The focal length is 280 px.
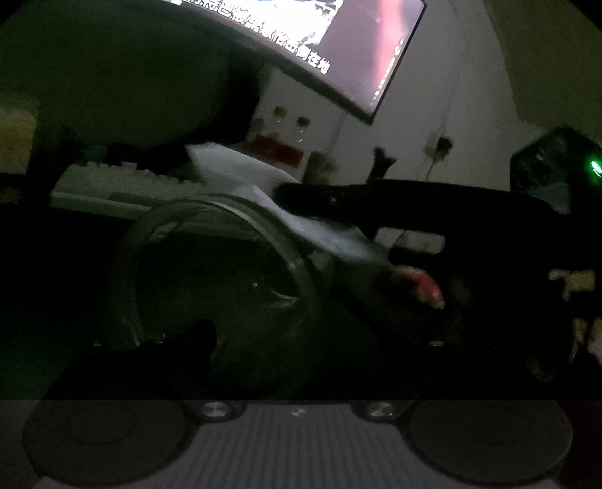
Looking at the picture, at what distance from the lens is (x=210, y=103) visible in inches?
20.65

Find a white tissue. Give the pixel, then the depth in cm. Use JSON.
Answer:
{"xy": [263, 181], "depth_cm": 18.9}

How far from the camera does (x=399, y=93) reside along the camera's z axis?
0.820m

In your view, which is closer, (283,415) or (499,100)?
(283,415)

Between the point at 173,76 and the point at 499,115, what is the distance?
1.642 meters

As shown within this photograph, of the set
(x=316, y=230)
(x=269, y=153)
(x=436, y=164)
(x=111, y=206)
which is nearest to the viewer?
(x=316, y=230)

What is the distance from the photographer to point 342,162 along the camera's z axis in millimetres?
851

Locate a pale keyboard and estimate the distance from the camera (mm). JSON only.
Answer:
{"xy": [113, 184], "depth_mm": 297}

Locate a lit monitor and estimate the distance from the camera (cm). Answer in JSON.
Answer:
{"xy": [339, 45], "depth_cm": 37.7}

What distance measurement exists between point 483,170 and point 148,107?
5.361ft

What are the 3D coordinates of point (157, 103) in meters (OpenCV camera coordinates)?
(-0.292, -0.308, 0.456)

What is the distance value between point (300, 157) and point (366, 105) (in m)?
0.229

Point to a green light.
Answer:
[596, 167]

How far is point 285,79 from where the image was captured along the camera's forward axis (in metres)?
0.597

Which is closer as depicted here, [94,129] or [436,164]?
[94,129]

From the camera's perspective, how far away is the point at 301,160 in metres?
0.728

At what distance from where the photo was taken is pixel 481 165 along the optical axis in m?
1.324

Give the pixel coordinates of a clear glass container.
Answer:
[211,278]

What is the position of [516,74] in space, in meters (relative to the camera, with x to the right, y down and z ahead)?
(1.256, -1.081, 1.056)

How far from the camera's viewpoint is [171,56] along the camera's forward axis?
417 mm

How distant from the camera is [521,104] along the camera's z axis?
1.236 meters

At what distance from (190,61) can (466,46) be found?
3.838 feet
